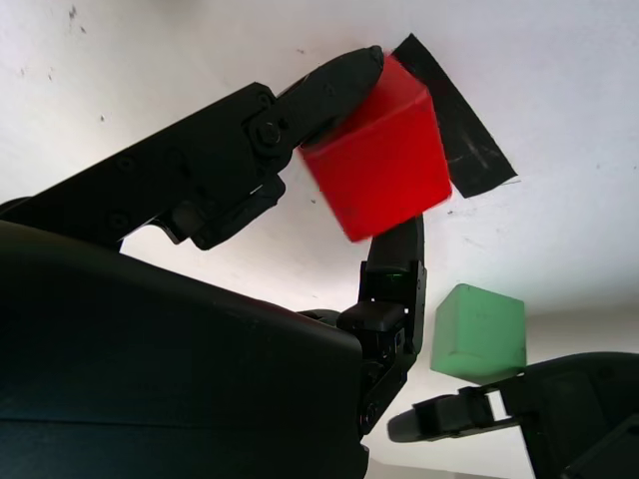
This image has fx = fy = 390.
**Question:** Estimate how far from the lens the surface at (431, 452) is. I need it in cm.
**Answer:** It's about 66.1 centimeters away.

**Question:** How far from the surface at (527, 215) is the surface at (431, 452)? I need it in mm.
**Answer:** About 592 millimeters, straight-line.

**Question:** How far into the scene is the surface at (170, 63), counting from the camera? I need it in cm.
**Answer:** Roughly 19.3 centimeters.

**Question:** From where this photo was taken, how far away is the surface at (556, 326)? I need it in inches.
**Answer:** I'd estimate 10.9 inches.

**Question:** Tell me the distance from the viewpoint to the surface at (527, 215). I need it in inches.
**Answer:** About 8.1 inches.

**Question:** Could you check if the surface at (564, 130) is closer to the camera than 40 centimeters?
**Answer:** Yes

